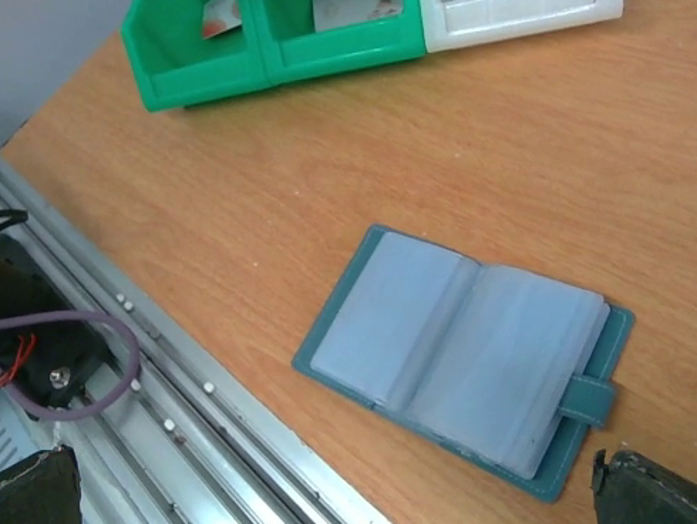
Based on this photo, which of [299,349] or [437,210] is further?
[437,210]

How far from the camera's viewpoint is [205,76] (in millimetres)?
442

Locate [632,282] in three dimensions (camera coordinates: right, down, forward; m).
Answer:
(0.146, 0.011, 0.290)

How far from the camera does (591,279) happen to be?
11.74 inches

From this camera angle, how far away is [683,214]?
29.8cm

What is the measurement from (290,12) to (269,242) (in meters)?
0.192

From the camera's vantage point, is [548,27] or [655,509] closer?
[655,509]

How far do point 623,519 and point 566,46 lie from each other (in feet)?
1.193

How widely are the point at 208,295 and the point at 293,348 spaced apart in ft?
0.273

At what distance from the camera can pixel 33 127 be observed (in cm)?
58.3

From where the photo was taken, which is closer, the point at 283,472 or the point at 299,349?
the point at 283,472

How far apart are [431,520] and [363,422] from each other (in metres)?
0.061

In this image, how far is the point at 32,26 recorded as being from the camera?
619mm

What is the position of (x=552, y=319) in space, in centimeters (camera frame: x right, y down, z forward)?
(10.0, 2.8, 27.5)

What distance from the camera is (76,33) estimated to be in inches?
25.70

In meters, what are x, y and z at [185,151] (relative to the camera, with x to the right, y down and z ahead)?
(-0.137, -0.093, 0.471)

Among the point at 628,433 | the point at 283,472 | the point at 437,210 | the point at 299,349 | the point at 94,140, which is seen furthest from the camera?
the point at 94,140

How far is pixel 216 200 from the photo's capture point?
42.9cm

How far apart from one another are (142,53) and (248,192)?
0.508 ft

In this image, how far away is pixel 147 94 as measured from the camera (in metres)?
0.463

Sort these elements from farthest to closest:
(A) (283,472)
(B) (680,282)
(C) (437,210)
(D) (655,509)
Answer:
1. (C) (437,210)
2. (A) (283,472)
3. (B) (680,282)
4. (D) (655,509)

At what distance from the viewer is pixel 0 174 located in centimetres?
57.5

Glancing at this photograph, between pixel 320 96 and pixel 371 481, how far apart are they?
0.292 m
